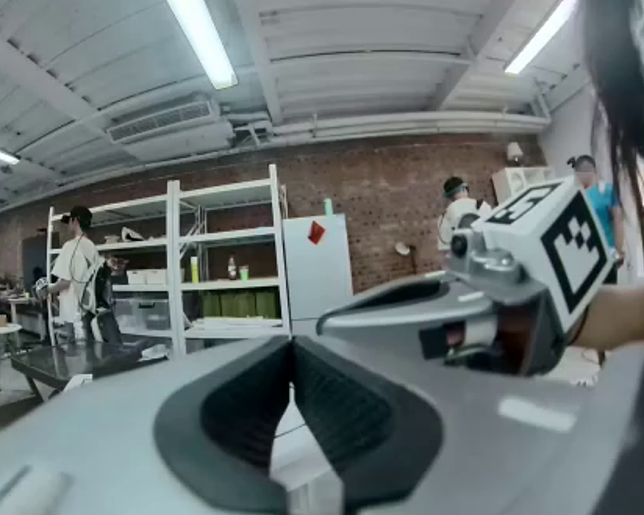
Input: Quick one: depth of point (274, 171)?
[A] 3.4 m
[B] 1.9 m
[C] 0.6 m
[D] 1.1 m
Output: B
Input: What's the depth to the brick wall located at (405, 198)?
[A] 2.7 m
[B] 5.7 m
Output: A
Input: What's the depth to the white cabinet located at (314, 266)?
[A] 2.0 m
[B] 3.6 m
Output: A
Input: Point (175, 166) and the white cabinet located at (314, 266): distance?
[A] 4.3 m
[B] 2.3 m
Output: B
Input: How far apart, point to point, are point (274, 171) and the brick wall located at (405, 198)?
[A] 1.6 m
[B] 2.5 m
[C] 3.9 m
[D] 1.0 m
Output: A
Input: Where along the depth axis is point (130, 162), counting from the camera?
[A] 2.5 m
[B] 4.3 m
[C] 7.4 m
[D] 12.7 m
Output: A
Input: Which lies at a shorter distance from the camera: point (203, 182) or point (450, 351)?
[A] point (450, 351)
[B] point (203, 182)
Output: A
